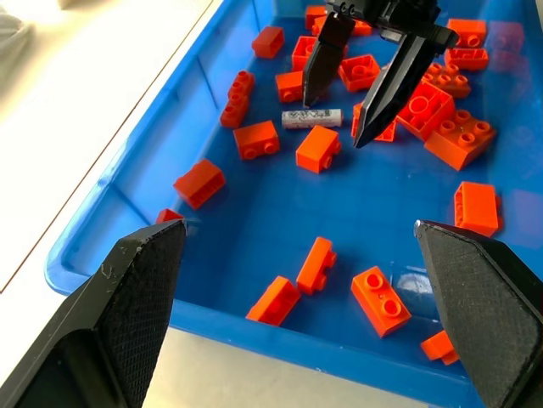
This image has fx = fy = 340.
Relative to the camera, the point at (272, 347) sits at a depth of one hundred twenty-six millimetres.
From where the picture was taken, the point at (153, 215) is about two hundred nine millimetres away.
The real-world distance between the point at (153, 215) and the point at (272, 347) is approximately one hundred twenty-one millimetres.
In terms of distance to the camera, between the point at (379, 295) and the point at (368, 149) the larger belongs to the point at (368, 149).
